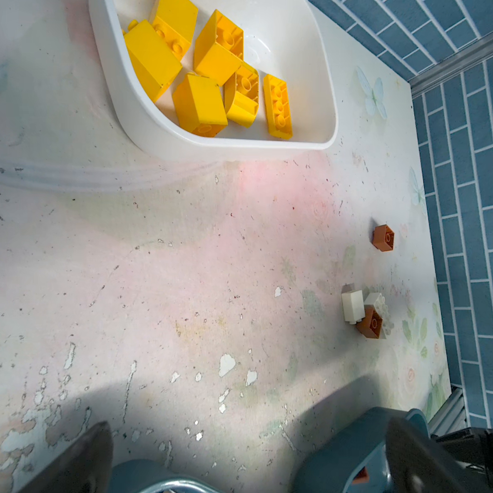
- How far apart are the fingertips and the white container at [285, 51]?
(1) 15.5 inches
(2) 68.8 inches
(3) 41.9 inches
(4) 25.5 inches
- (1)
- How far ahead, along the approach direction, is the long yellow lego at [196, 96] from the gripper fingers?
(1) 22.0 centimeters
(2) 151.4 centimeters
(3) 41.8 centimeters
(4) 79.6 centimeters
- (1)
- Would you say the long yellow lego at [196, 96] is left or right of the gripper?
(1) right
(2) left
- (2)
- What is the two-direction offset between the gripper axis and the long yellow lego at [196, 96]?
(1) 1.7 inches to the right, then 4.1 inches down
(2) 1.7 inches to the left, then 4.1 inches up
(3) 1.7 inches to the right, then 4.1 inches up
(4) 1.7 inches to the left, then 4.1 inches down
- (2)
